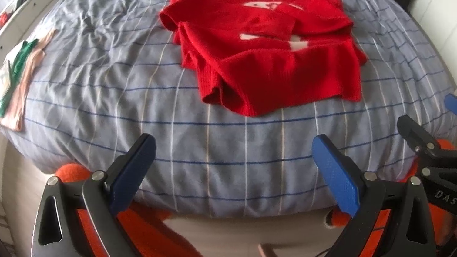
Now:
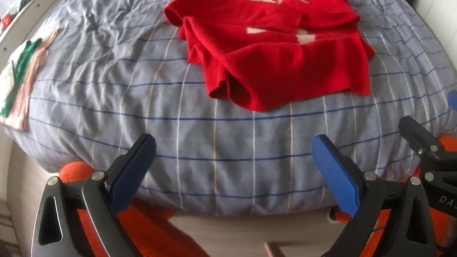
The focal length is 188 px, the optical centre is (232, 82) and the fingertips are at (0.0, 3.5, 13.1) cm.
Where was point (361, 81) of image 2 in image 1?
[353, 87]
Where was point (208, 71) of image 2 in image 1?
[201, 76]
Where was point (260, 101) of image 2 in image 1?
[252, 106]
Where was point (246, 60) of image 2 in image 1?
[239, 67]
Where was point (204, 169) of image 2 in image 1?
[197, 172]
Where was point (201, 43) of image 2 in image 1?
[195, 49]
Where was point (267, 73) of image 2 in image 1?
[259, 80]
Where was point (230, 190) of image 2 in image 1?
[223, 192]
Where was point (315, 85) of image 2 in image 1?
[306, 91]
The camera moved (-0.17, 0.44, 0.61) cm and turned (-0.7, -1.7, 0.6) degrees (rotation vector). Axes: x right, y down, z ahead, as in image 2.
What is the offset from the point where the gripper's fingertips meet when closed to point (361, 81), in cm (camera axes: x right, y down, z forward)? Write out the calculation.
Same point in image 1: (353, 87)
Lens distortion: too large to triangulate
Depth by eye: about 23.3 cm
Right of the camera: about 19.4 cm
Down from the camera: about -0.2 cm
From the fingertips = (right, down, depth) - fingertips = (19.4, -0.2, 23.3) - (0.0, 3.5, 13.1) = (19.4, -3.7, 10.2) cm
Between the fingers? no
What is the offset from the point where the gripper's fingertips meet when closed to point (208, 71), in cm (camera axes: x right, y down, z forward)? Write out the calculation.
Same point in image 1: (201, 76)
Lens distortion: small
Corrected for the turn = (201, 76) rotated by (0.7, 1.7, -0.6) degrees = (207, 74)
Shift in y = 74 - 71 = 3 px, too small to triangulate
Depth by eye: about 24.2 cm
Right of the camera = (x - centre x) * depth / focal length = (208 - 232) * 24.2 / 188 = -3.1 cm
Down from the camera = (y - centre y) * depth / focal length = (71 - 82) * 24.2 / 188 = -1.4 cm
From the fingertips = (right, down, depth) - fingertips = (-3.1, -1.4, 24.2) - (0.0, 3.5, 13.1) = (-3.1, -4.9, 11.1) cm
Between the fingers? no
